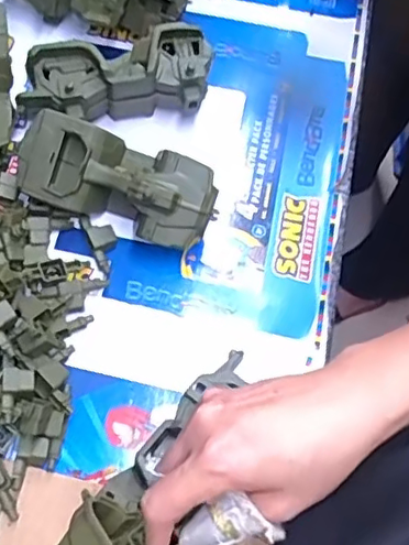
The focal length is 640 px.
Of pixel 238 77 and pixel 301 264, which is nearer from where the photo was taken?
pixel 301 264

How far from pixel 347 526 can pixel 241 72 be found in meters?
0.503

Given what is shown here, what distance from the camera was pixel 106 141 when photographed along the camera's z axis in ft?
1.866

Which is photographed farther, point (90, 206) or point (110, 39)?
point (110, 39)

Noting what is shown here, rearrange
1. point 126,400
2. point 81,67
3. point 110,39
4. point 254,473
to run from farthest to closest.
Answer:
1. point 110,39
2. point 81,67
3. point 126,400
4. point 254,473

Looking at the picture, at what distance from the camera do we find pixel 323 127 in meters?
0.671

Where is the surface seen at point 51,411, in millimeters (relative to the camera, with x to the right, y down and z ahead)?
(-123, 111, 503)

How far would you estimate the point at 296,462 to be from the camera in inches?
11.07

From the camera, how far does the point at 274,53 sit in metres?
0.709

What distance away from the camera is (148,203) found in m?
0.546

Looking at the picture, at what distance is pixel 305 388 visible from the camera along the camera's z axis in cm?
30.7

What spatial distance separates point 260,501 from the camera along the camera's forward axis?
0.952 feet

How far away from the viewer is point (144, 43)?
0.617 m

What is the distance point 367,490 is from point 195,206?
0.964 feet

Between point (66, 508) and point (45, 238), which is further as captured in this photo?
point (45, 238)

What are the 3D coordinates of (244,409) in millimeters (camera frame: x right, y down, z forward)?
(18, 62, 295)

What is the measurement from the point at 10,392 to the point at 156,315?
15.0 cm

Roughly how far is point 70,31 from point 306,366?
0.426 metres

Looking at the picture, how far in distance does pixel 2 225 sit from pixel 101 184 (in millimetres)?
93

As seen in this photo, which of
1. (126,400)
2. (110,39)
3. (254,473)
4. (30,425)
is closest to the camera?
(254,473)

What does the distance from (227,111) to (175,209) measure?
0.184m

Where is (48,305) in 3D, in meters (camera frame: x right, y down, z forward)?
(-0.133, 0.028, 0.539)

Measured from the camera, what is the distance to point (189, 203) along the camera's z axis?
55.1 centimetres
